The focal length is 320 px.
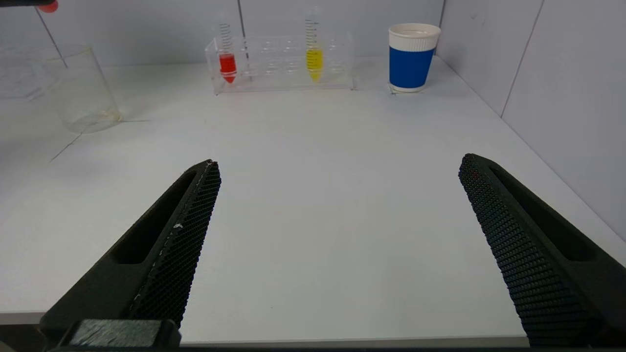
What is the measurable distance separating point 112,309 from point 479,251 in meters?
0.270

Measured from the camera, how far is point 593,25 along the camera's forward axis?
292 mm

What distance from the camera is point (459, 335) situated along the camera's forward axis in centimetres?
21.1

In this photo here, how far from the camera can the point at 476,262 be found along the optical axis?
0.257 m

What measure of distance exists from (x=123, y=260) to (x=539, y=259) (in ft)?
0.345

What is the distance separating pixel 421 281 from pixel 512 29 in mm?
367

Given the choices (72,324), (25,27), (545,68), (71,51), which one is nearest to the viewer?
(72,324)

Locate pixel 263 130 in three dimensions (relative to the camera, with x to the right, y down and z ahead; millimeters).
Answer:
(-72, -69, 442)

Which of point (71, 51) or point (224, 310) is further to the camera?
point (71, 51)

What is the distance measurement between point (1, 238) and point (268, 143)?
0.279 m

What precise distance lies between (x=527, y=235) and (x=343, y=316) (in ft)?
0.547

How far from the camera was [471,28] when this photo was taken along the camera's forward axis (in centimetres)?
52.1

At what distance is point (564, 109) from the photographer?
0.332 meters

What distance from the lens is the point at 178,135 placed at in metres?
0.438

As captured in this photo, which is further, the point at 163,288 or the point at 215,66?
the point at 215,66

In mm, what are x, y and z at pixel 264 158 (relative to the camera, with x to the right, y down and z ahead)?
(-61, -26, 387)

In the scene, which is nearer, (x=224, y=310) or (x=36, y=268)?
(x=224, y=310)

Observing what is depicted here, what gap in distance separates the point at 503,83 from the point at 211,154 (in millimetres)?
406

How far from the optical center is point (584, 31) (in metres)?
0.302

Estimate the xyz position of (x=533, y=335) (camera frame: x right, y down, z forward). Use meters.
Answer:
(0.056, 0.040, 0.082)

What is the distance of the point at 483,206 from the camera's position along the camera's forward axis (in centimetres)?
10.8

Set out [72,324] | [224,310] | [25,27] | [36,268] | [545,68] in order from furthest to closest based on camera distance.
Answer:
[25,27], [545,68], [36,268], [224,310], [72,324]

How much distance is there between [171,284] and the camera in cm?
8.3
